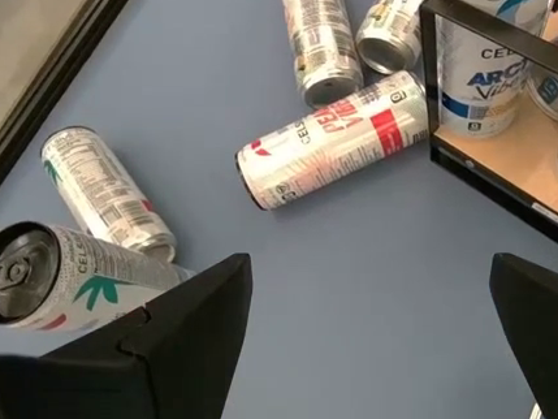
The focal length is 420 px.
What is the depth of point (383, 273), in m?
0.333
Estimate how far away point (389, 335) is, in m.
0.317
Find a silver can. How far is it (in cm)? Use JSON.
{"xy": [327, 69], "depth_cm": 34.4}
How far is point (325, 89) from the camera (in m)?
0.357
